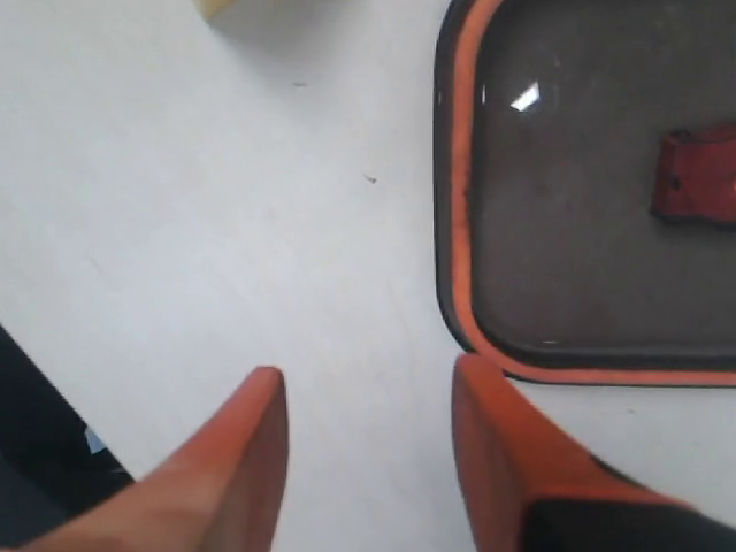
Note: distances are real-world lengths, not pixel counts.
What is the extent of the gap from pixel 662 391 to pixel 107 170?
0.223m

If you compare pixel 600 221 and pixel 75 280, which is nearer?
pixel 600 221

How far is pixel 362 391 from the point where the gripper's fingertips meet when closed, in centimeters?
11.6

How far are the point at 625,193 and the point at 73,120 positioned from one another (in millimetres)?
189

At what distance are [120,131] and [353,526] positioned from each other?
0.652 feet

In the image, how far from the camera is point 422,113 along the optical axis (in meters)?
0.185

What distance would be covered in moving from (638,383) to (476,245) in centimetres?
7.7

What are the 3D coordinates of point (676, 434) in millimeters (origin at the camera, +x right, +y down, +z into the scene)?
(124, 72, 228)

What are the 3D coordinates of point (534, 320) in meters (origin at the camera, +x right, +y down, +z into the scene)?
(0.063, 0.025, 0.213)

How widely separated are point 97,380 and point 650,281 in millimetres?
224

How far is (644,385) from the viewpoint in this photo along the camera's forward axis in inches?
8.58

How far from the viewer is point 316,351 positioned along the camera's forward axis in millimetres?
227

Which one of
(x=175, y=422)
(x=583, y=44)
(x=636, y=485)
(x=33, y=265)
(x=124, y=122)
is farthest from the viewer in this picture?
(x=175, y=422)

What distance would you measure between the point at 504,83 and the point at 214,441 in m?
0.141

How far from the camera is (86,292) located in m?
0.226

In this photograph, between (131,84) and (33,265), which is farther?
(33,265)

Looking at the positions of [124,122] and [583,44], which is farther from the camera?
[124,122]

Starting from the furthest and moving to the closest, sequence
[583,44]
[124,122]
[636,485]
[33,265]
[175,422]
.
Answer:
[175,422]
[33,265]
[124,122]
[583,44]
[636,485]

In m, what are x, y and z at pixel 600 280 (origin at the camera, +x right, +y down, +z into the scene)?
(0.084, 0.010, 0.204)

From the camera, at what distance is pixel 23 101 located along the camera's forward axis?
0.642ft

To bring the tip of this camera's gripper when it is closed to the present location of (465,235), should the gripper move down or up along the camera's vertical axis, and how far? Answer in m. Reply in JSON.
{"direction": "up", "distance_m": 0.039}

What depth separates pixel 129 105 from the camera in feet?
0.632

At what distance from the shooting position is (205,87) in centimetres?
18.8

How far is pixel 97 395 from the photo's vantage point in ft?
0.812

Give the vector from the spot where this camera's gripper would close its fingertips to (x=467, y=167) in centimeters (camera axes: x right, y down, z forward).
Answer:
(3.0, -6.1, 5.9)

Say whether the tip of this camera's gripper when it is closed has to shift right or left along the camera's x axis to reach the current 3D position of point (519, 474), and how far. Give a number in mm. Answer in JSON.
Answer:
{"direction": "right", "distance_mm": 19}

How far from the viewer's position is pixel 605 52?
0.173 metres
